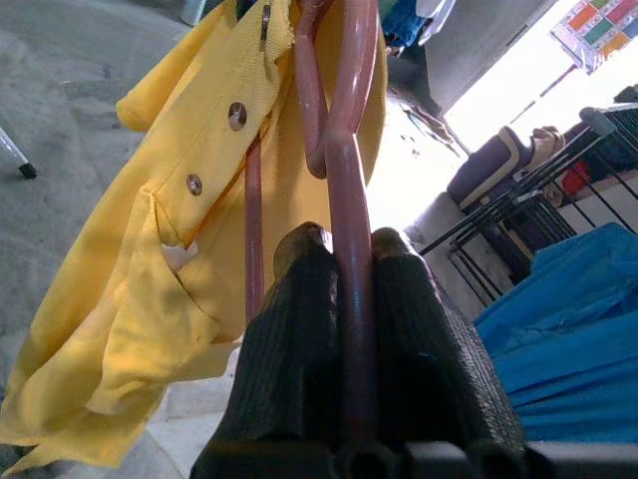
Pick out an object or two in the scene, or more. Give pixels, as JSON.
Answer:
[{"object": "hanger", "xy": [344, 199]}]

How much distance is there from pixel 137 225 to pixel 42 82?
1158mm

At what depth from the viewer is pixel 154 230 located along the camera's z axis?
0.217 meters

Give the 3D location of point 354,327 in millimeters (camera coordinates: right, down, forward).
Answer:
(6, 16, 70)

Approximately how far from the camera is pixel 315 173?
0.308ft

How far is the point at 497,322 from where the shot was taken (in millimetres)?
832

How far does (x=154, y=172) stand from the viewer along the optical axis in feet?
0.719

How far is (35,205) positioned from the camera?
0.889 m

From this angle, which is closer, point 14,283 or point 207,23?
point 207,23

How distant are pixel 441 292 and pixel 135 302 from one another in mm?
226

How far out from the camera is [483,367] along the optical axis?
0.199ft

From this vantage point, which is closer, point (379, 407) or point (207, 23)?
point (379, 407)

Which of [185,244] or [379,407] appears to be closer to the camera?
[379,407]

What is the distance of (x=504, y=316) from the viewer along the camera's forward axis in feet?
2.722

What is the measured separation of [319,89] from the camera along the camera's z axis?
10.9 cm

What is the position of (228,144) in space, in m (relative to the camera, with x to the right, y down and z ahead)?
(-0.037, -0.036, 0.164)

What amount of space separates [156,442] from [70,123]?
0.829 m

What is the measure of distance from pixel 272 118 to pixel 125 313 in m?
0.174
